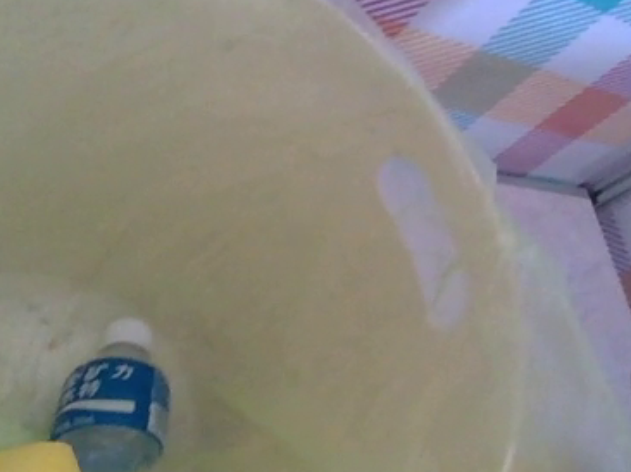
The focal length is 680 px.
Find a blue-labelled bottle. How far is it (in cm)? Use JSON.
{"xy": [116, 398], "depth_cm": 39.0}
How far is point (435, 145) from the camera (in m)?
0.309
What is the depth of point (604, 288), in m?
0.892
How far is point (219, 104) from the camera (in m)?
0.328
